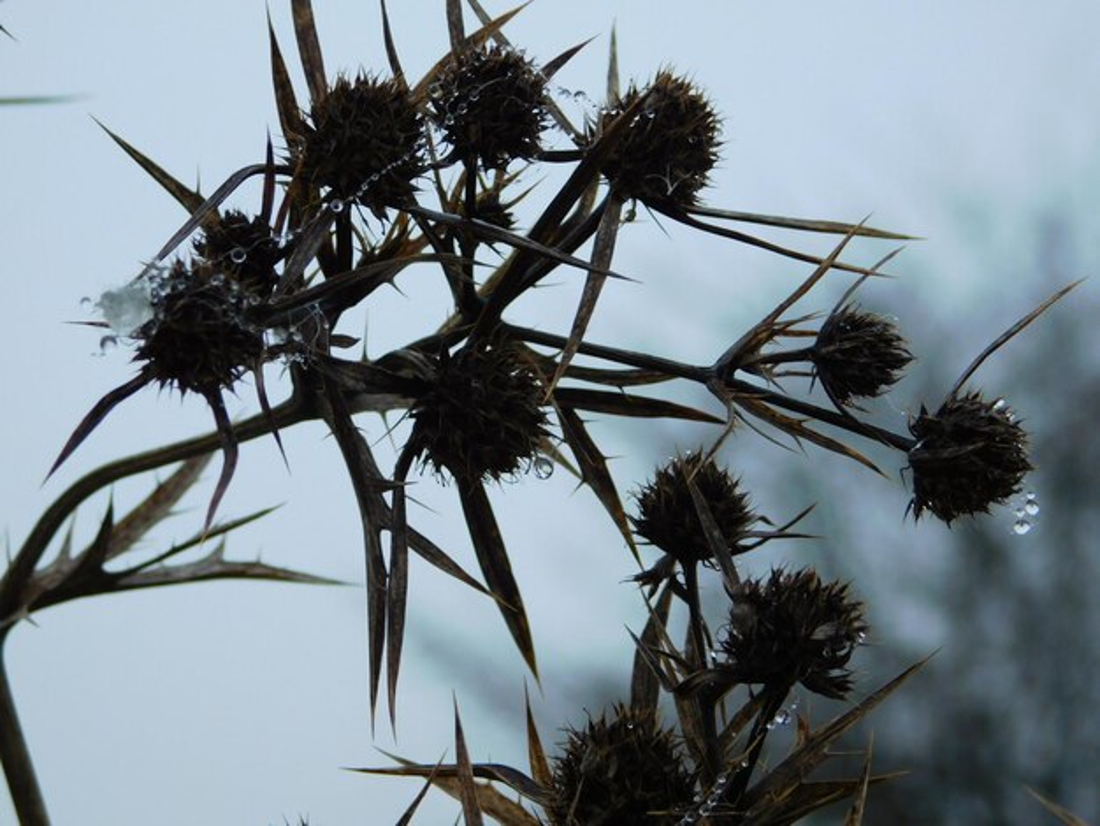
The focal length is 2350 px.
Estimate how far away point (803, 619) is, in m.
0.215
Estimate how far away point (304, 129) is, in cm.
21.9
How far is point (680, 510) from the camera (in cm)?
23.2
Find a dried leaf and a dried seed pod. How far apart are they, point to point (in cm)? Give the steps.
Dried leaf: pixel (747, 239), depth ~ 21.8 cm
Dried seed pod: pixel (793, 633), depth ~ 21.4 cm
Difference across the image ~ 3.6 cm
Depth difference = 21.8 - 21.4 = 0.4 cm
Distance = sqrt(difference across the image**2 + depth difference**2) = sqrt(3.6**2 + 0.4**2) = 3.6 cm
